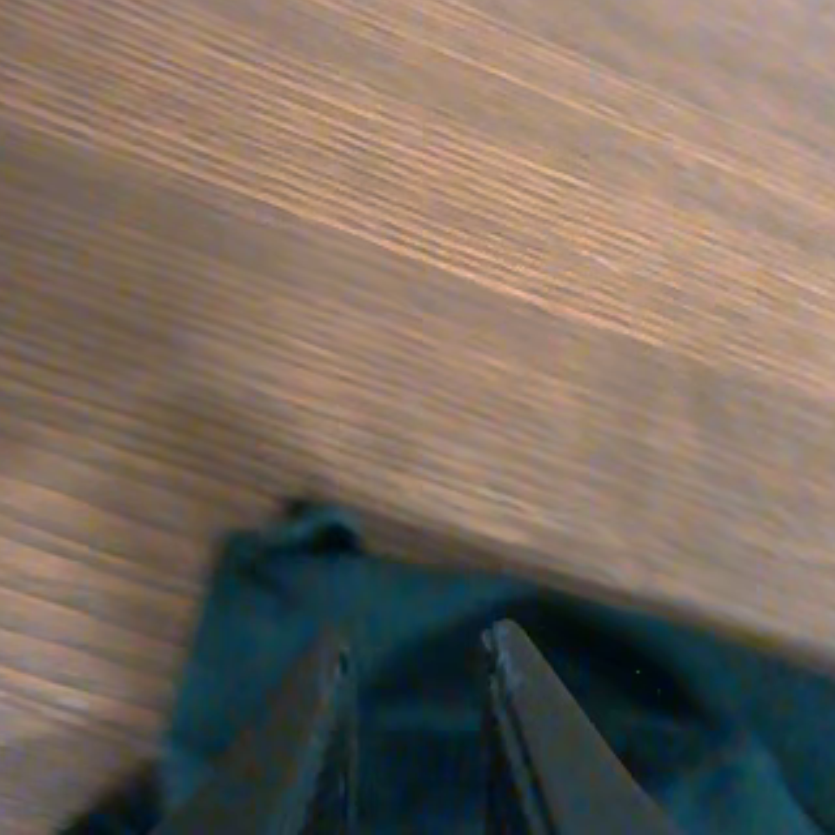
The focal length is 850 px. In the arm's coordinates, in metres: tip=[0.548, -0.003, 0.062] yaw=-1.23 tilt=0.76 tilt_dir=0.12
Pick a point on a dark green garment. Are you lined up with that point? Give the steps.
Dark green garment: pixel (763, 747)
Going straight down, the gripper lands at: (343, 643)
Error right in the picture ~ 0.087 m
Error up in the picture ~ -0.020 m
Picture right, in the arm's axes = (cos(yaw), sin(yaw)) = (cos(-1.23), sin(-1.23)) = (0.334, -0.942)
Picture up, in the arm's axes = (-sin(yaw), cos(yaw)) = (0.942, 0.334)
Move = error right * picture right + error up * picture up = 0.087 * (0.334, -0.942) + (-0.020) * (0.942, 0.334) = (0.010, -0.089) m
Target = tip + move = (0.548, -0.003) + (0.010, -0.089) = (0.558, -0.092) m
Length of the move = sqrt(0.010**2 + (-0.089)**2) = 0.090 m
Lined up (within 0.02 m)? 0.090 >= 0.02, so no
